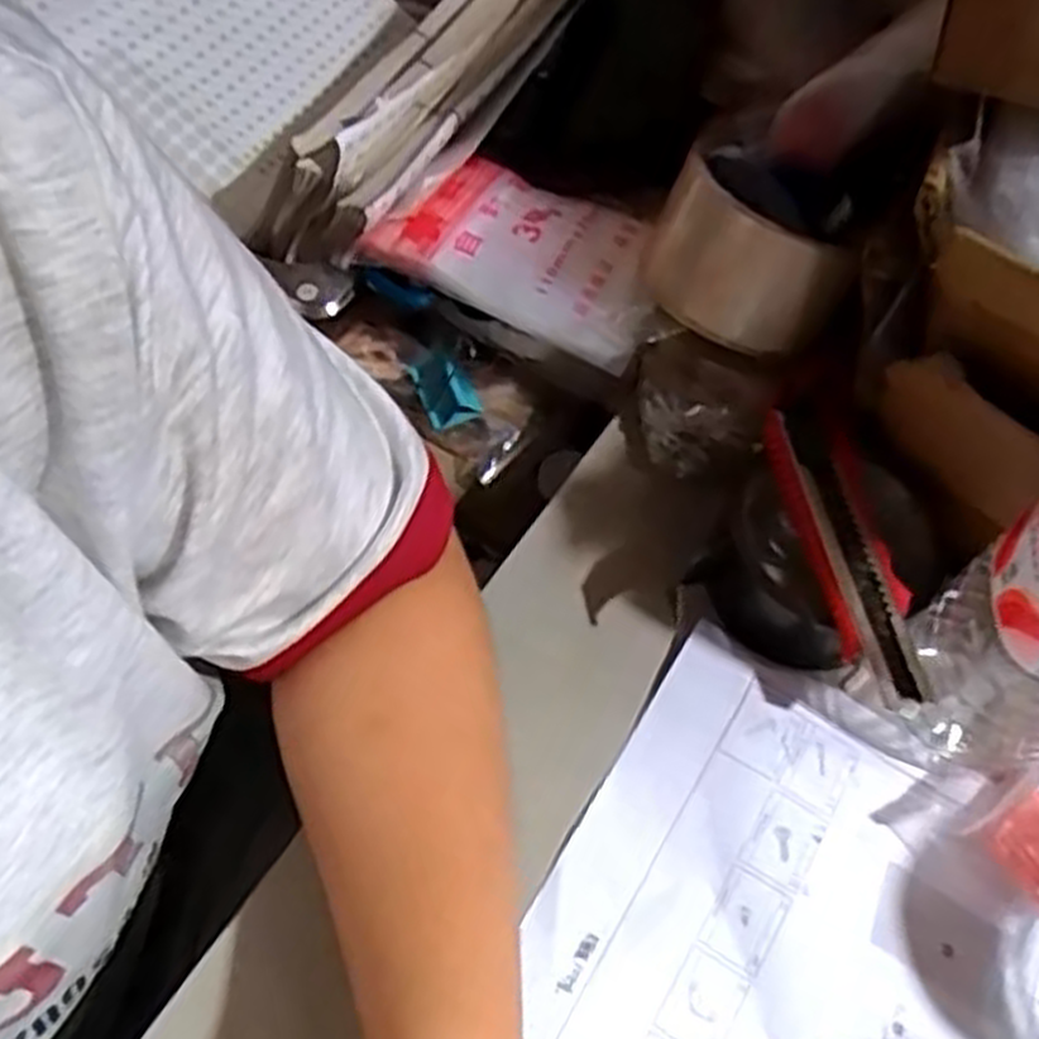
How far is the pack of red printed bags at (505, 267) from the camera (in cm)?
48.3
